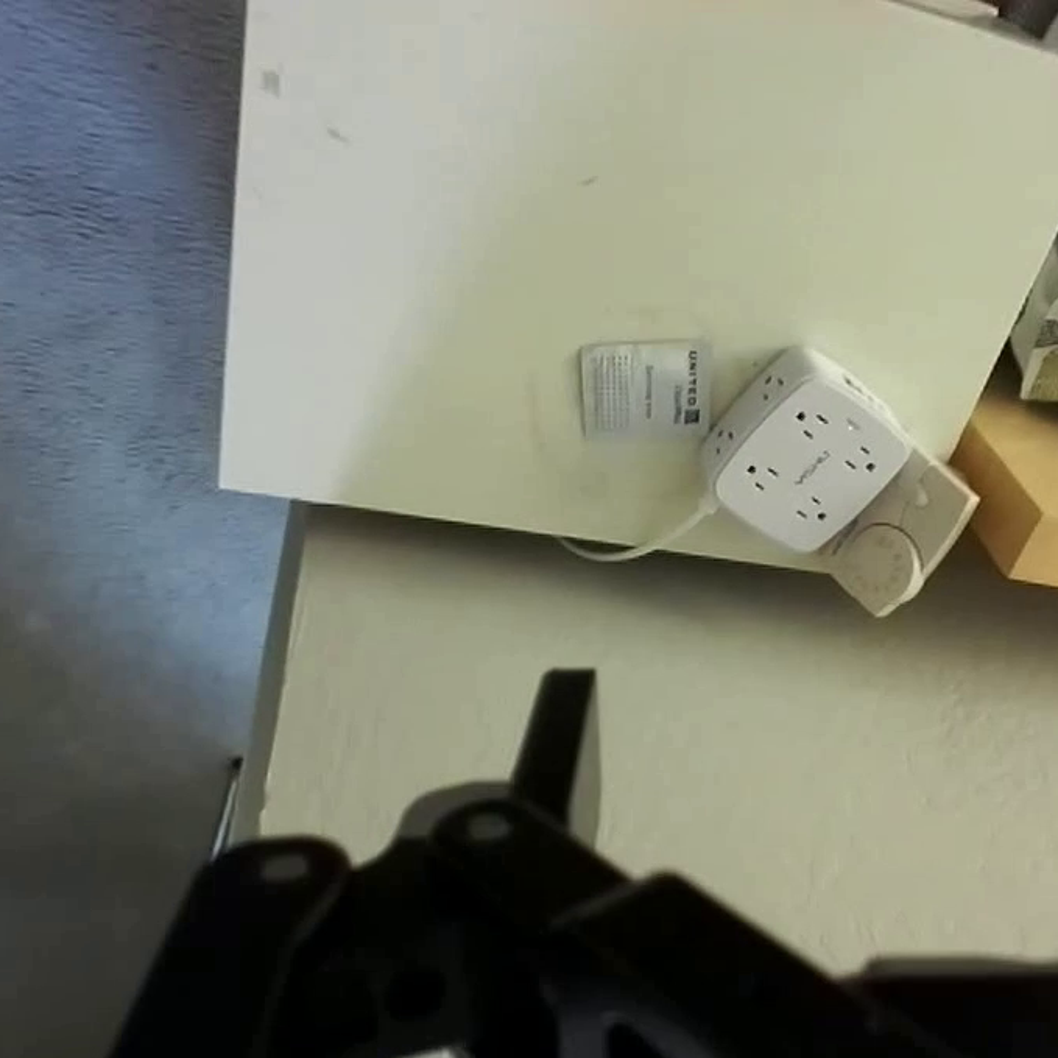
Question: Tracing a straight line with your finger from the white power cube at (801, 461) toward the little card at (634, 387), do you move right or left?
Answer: Left

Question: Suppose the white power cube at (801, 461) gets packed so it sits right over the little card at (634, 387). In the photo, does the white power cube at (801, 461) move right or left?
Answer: Left

